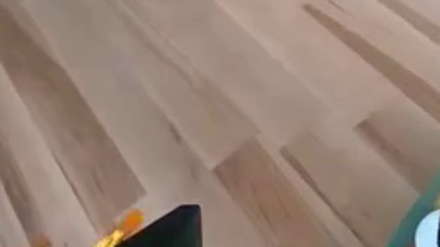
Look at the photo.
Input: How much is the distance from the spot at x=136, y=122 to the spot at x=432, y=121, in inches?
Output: ~8.6 in
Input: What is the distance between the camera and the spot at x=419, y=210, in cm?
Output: ~24.5 cm
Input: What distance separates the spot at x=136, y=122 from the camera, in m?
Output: ~0.418 m
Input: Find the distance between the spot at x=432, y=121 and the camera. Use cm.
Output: ~33.4 cm
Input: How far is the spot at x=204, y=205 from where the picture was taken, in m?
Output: ~0.361 m
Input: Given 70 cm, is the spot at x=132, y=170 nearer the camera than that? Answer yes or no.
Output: yes
